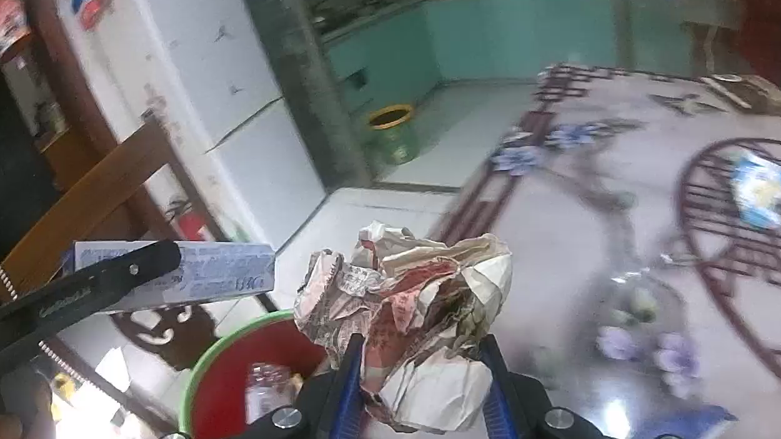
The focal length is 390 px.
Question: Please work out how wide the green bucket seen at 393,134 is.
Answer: 22.4 cm

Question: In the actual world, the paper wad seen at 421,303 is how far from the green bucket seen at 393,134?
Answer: 195.4 cm

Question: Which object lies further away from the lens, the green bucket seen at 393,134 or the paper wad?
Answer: the green bucket

